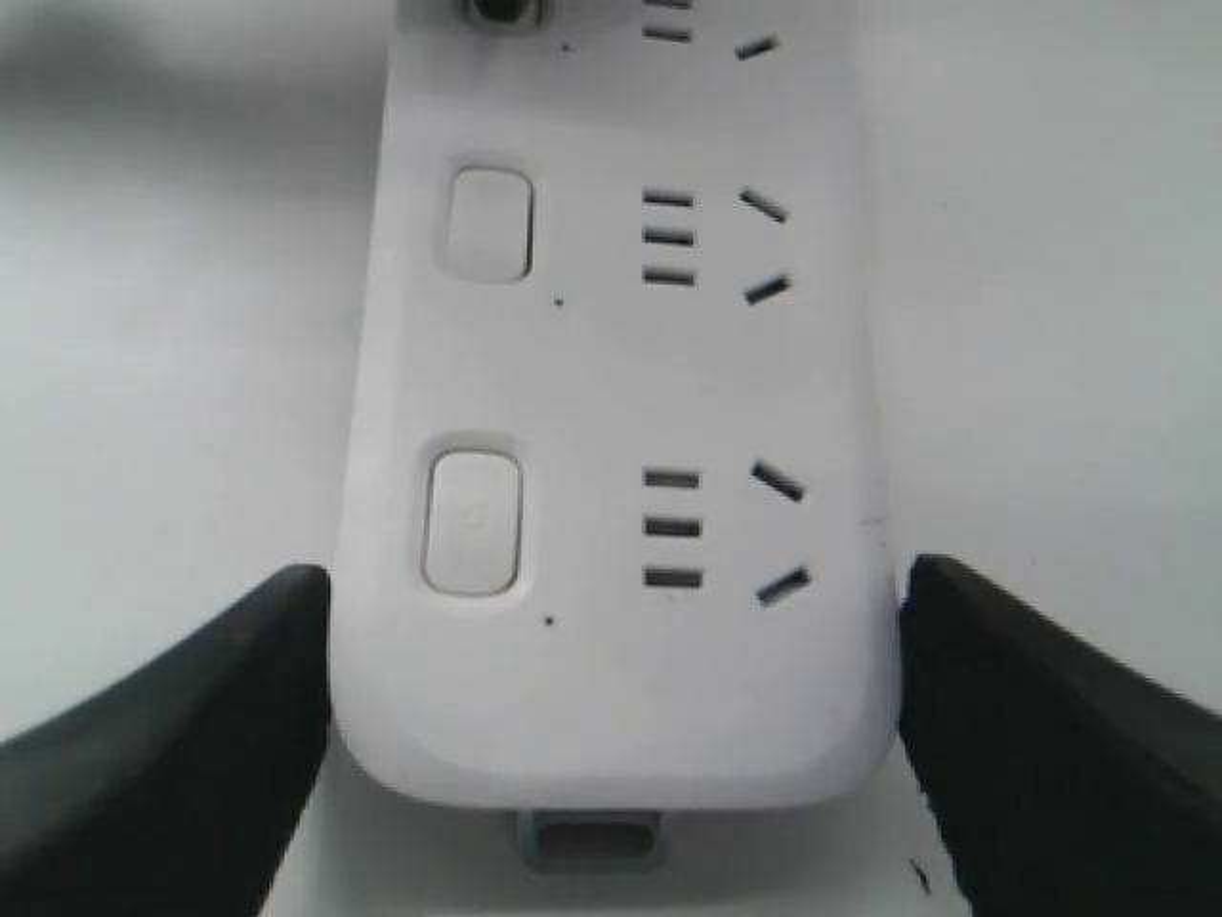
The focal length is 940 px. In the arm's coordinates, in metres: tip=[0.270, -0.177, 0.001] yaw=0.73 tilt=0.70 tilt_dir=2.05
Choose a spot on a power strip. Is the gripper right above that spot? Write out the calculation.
Power strip: at (617, 597)
Going straight down, the gripper lands at: (620, 666)
Gap right in the image ≈ -0.003 m
Gap up in the image ≈ 0.008 m
Image right, in the arm's axes = (cos(yaw), sin(yaw)) = (cos(0.73), sin(0.73)) = (0.745, 0.667)
Image up, in the arm's axes = (-sin(yaw), cos(yaw)) = (-0.667, 0.745)
Move = gap right × image right + gap up × image up = -0.003 × (0.745, 0.667) + 0.008 × (-0.667, 0.745) = (-0.008, 0.004) m
New position = tip + move = (0.270, -0.177) + (-0.008, 0.004) = (0.262, -0.173) m
Length of the move = √((-0.008)² + 0.004²) = 0.009 m
Lined up (within 0.02 m)? 0.009 < 0.02, so yes
